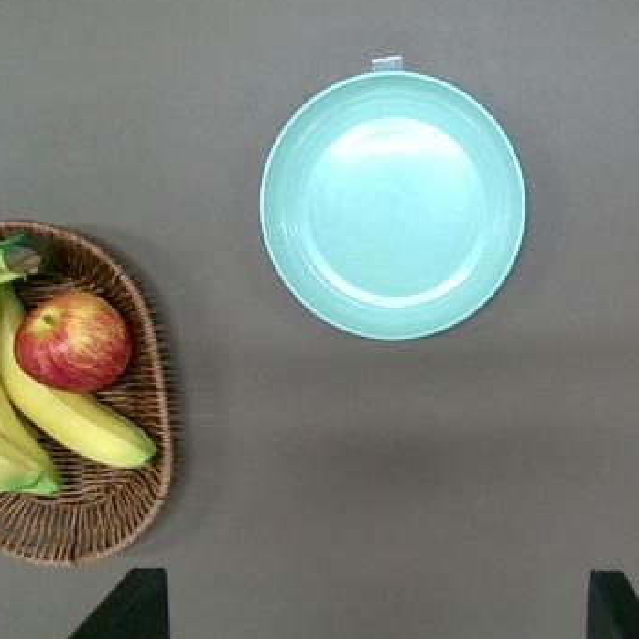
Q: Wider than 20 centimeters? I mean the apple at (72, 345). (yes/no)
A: no
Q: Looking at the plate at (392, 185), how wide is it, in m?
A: 0.196 meters
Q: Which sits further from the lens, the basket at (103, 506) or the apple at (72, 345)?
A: the basket
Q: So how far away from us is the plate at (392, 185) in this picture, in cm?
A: 54.1 centimeters
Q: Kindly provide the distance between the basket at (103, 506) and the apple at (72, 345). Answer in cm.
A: 15.9 centimeters
